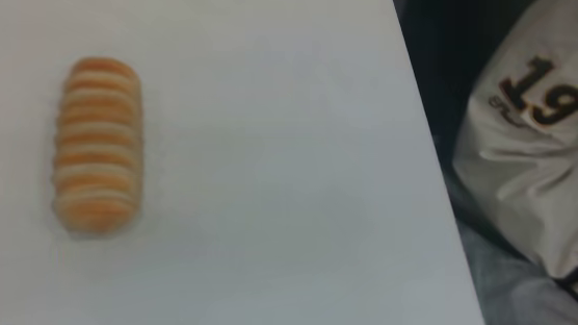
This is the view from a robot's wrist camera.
If I tell a helper to swap the worktop at (x=256, y=246) with the bread at (x=98, y=143), in which direction would they carry the bread at (x=98, y=143) across the image, left or right?
A: right
B: left
=> A
Would you be wrong to say the pale bag at (x=526, y=141) is in neither the centre nor the left of the picture?
A: no
B: yes
=> A
If the image is turned a quarter turn clockwise, does the bread at (x=98, y=143) end up higher or lower than the worktop at (x=256, y=246)?
A: lower
B: higher
=> B
